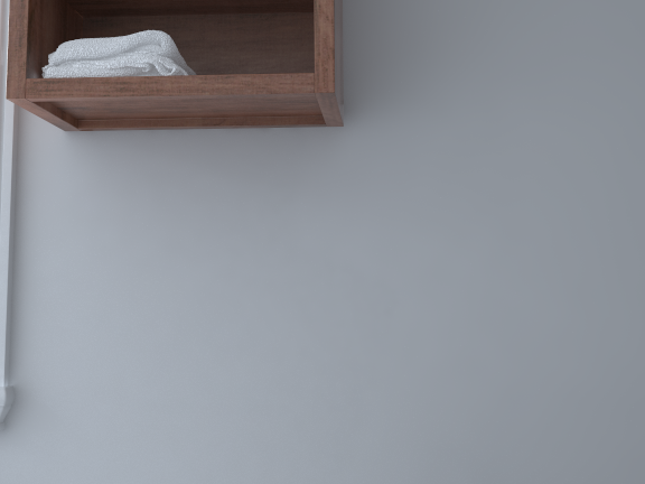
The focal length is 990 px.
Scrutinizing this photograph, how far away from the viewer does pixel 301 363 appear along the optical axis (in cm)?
223

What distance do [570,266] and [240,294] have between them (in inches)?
29.1

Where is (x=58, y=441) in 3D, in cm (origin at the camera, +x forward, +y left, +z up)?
(225, 59, -44)

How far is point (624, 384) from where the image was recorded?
7.15ft

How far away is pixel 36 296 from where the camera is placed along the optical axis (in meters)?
2.28

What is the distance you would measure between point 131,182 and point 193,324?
36 cm

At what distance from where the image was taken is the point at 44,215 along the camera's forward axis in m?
2.29

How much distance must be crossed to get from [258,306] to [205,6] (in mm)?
686

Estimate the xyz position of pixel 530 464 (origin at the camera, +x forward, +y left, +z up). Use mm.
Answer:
(2180, -451, -481)

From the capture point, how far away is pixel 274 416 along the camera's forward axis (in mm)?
2227

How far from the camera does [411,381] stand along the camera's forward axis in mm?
2210

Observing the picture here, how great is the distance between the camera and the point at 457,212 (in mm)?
2228

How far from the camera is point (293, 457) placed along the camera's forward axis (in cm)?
222

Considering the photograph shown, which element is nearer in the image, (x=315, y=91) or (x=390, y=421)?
(x=315, y=91)

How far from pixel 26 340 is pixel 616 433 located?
132 cm

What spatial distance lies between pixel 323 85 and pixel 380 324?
592mm

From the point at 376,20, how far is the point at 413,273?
59 cm

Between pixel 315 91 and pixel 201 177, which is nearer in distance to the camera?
pixel 315 91

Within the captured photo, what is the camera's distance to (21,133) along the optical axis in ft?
7.58

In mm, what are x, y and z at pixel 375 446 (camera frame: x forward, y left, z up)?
(2206, -117, -446)
